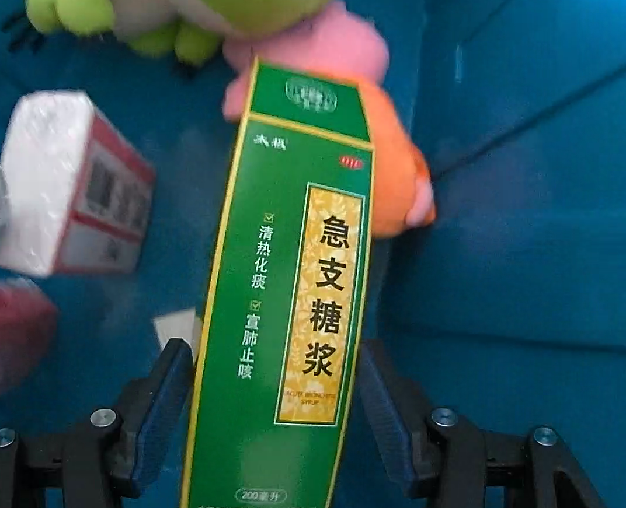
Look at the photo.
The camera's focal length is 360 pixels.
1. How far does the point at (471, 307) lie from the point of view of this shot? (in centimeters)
15.4
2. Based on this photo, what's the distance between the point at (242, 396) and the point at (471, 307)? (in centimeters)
10.8
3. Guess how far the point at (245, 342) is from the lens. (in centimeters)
11.3
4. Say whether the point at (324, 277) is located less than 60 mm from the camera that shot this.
no
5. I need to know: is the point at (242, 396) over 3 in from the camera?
yes
